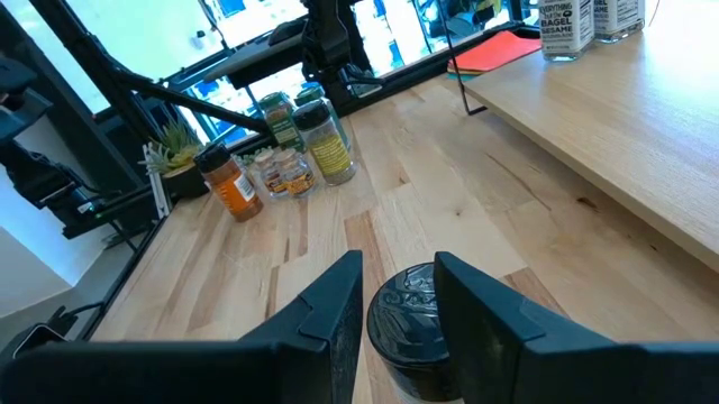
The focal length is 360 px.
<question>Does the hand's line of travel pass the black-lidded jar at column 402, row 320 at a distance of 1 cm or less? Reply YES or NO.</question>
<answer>NO</answer>
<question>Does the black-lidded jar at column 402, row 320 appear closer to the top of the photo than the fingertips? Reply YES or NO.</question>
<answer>NO</answer>
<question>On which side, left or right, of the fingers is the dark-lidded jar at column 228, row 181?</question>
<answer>left</answer>
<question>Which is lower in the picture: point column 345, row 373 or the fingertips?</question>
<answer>point column 345, row 373</answer>
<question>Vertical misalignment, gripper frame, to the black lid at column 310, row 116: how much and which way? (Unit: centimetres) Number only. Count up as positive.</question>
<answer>0.3</answer>
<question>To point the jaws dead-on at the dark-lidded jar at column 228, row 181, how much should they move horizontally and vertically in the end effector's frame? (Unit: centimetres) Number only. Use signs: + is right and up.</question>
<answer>-19.1, -8.1</answer>
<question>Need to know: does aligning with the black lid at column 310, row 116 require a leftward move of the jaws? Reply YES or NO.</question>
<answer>YES</answer>
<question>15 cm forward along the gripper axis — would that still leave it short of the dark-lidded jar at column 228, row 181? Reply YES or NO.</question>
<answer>YES</answer>
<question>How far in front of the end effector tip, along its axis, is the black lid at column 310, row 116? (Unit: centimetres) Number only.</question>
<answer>34.8</answer>
